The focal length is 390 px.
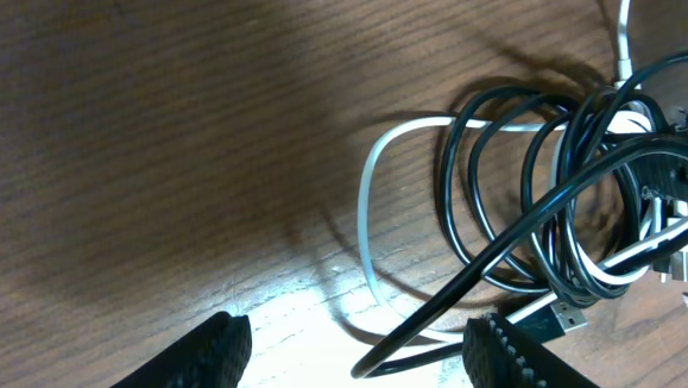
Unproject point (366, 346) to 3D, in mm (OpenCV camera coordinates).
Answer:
(9, 57, 144)

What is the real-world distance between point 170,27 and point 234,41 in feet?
0.062

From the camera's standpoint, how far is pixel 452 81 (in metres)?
0.143

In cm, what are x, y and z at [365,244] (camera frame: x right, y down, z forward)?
(0.8, 1.8, 14.0)

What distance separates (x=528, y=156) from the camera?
0.482ft

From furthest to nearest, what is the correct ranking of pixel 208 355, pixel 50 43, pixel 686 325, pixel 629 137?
1. pixel 686 325
2. pixel 629 137
3. pixel 50 43
4. pixel 208 355

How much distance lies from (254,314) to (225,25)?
95 mm

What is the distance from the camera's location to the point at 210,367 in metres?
0.081

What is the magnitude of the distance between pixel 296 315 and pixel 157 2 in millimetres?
110

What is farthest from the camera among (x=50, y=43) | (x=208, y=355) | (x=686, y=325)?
(x=686, y=325)

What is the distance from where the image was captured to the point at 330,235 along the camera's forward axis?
13.7cm

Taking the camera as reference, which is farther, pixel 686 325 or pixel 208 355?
pixel 686 325

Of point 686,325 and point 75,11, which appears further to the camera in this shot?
point 686,325

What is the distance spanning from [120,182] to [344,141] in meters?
0.072

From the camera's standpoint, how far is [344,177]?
0.136 m

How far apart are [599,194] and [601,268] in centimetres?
4.1

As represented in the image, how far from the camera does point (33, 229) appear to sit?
117mm

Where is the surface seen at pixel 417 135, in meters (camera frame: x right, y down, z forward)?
(0.027, -0.022, 0.141)

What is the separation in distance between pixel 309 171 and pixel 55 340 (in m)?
0.094

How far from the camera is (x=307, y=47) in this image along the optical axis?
0.130 m

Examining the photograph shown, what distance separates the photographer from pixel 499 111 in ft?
0.487

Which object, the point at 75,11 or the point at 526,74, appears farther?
the point at 526,74

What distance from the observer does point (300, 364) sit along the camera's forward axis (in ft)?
0.454
